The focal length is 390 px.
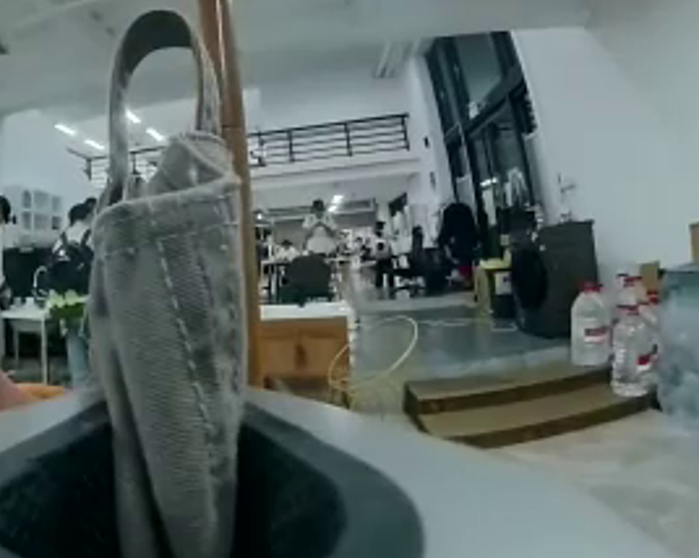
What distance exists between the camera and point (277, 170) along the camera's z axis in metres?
7.451

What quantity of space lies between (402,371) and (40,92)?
14.076ft

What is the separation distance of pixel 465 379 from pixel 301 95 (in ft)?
19.610

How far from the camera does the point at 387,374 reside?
11.077 feet

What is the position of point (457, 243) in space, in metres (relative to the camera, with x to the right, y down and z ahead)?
(2.008, -0.604, 7.827)

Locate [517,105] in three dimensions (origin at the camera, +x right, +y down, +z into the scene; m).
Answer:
(2.563, -2.306, 5.656)

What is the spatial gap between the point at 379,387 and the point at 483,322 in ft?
7.729

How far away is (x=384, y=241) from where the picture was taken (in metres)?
8.112

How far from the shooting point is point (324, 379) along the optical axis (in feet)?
9.635

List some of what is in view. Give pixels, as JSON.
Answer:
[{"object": "grey bag", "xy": [173, 350]}]

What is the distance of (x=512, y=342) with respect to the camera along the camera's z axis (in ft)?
13.688

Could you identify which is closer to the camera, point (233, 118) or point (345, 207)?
point (233, 118)

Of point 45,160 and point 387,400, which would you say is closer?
point 387,400

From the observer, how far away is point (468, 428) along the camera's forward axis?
2590 mm

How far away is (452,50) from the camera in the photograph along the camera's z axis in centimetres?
700.3

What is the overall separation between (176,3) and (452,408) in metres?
3.587

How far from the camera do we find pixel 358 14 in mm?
3050

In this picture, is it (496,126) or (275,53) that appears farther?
(496,126)
